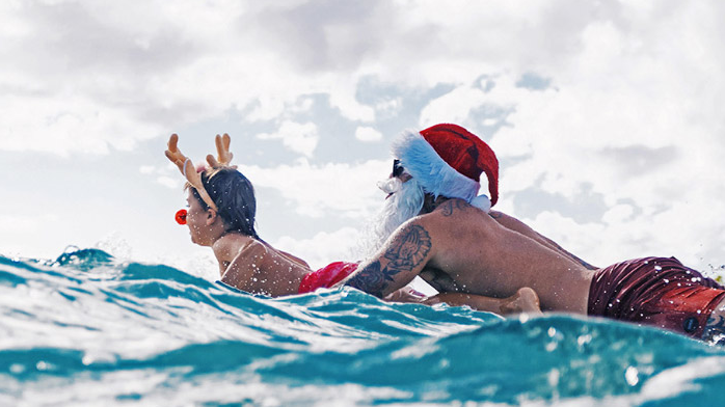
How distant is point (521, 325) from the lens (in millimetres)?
2764

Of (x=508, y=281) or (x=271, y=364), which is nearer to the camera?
(x=271, y=364)

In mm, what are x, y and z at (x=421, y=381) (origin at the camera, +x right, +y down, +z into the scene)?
(184, 556, 2606)

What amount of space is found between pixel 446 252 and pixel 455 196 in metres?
0.52

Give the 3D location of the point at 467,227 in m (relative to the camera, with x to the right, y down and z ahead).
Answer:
(0.66, 0.15, 5.18)

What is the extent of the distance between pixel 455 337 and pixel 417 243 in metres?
2.20

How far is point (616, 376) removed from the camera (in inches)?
101

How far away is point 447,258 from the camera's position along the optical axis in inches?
201

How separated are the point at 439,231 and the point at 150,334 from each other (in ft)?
7.49

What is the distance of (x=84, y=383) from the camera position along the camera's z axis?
2573 mm

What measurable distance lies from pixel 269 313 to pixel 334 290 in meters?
0.88

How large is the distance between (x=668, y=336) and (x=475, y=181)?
272 centimetres

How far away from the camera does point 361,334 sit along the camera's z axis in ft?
14.0

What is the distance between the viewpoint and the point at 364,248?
581 cm

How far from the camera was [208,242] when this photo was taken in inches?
300

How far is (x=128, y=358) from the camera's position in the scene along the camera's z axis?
2.82 m

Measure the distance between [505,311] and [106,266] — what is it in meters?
2.56

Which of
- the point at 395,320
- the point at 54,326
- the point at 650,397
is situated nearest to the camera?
the point at 650,397

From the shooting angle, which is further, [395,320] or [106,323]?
[395,320]

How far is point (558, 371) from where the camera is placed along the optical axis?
260cm

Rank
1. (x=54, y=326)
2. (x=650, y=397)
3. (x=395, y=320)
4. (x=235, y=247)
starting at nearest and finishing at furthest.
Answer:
1. (x=650, y=397)
2. (x=54, y=326)
3. (x=395, y=320)
4. (x=235, y=247)

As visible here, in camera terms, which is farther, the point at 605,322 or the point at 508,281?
the point at 508,281

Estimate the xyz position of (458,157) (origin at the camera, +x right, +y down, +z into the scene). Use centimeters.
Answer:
(65, -31, 555)
